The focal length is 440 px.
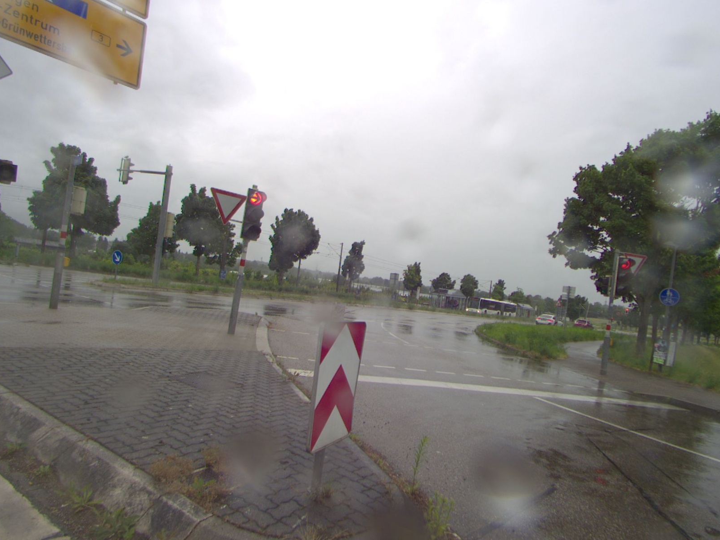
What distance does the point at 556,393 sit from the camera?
29.8 feet

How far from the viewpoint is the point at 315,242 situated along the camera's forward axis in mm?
51394

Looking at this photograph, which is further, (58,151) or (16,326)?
(58,151)

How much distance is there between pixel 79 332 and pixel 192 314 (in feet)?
15.1

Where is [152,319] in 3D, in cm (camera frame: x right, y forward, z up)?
(-508, 1088, -117)

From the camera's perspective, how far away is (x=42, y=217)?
35792mm

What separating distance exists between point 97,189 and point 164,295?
2313cm

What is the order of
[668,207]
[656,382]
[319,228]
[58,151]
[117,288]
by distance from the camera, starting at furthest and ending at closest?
1. [319,228]
2. [58,151]
3. [117,288]
4. [668,207]
5. [656,382]

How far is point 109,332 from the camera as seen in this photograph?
8092 millimetres

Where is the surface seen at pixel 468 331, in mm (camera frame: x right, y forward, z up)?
(5845, 23867, -3223)

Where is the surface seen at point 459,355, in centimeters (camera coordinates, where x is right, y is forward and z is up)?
(293, 1299, -244)

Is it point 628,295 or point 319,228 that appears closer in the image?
point 628,295

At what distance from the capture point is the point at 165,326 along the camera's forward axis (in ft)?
32.4

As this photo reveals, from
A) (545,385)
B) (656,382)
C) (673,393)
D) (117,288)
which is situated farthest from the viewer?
(117,288)

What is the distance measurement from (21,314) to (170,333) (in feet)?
9.23

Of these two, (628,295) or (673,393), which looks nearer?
(673,393)

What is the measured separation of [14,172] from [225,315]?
21.3 ft

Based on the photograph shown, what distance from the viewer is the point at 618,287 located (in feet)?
42.8

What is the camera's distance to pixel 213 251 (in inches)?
2445

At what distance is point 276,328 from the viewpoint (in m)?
13.2

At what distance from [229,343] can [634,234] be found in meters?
15.0

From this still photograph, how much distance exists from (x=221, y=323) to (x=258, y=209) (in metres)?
3.61

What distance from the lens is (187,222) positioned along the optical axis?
43.0 metres
